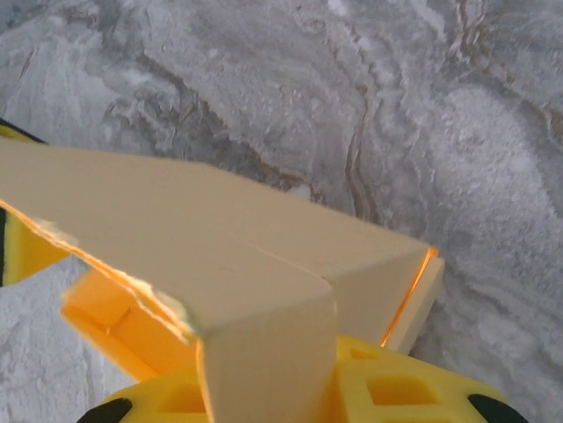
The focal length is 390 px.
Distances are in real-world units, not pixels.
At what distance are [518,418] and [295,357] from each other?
0.112 feet

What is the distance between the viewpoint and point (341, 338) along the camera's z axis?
8.7 cm

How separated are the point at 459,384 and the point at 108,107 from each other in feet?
1.23

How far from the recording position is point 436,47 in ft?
0.85

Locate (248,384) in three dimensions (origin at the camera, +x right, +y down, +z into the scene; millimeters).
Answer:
(-5, 25, 57)

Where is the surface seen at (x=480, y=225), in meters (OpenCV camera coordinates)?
(0.104, 0.007, 0.199)

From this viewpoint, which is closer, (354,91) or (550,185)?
(550,185)

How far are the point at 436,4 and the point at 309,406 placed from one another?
0.30 m

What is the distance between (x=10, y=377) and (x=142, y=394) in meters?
0.26

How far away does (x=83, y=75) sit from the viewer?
15.94 inches

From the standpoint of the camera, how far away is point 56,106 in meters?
0.40

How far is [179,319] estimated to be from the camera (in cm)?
5.0

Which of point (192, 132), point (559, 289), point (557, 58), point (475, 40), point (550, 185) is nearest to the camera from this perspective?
point (559, 289)

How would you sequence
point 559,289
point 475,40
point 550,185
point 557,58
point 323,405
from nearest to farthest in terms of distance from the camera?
point 323,405 < point 559,289 < point 550,185 < point 557,58 < point 475,40

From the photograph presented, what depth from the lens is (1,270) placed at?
148 millimetres

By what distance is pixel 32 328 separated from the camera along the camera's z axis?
0.28 meters

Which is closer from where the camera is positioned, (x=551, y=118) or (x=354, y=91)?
(x=551, y=118)

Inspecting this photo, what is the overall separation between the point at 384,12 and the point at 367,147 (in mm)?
125

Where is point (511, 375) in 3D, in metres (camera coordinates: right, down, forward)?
(0.101, 0.072, 0.166)

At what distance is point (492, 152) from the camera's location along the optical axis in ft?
0.70

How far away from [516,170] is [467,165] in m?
0.03

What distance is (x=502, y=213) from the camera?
0.20 meters

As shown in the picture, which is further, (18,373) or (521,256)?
(18,373)
